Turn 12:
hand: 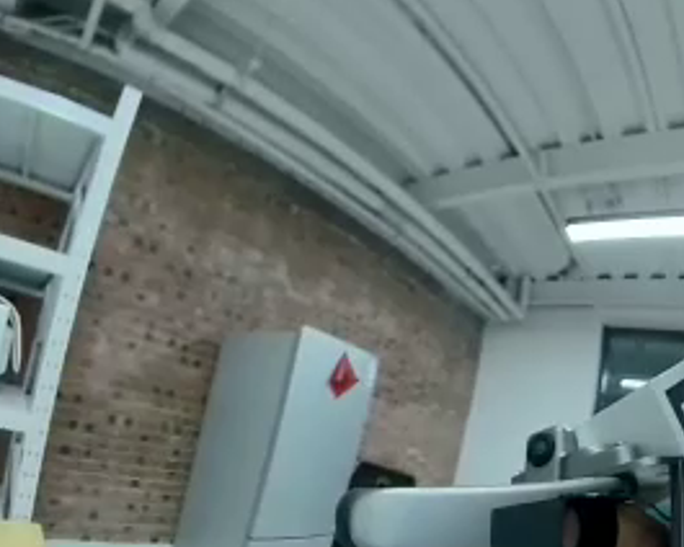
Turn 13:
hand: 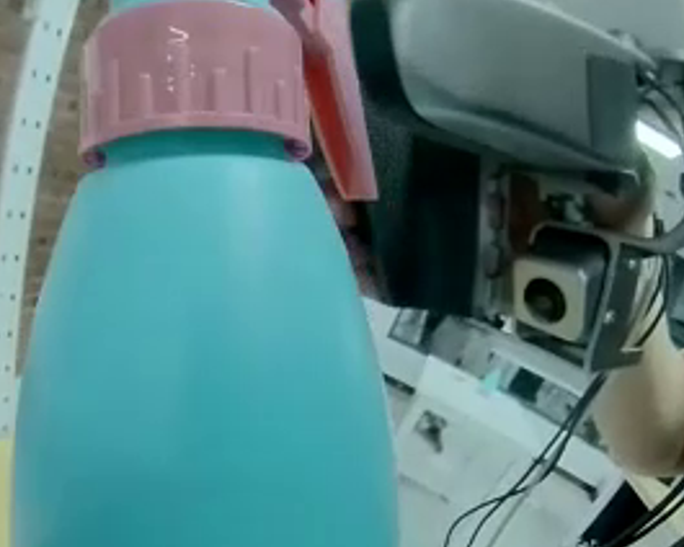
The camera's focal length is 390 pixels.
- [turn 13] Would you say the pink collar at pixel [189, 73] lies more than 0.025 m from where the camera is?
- yes
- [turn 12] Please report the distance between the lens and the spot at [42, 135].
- 1.03 m
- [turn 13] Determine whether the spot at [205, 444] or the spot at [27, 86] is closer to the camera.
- the spot at [205, 444]
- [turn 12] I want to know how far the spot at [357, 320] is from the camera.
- 2.74 m
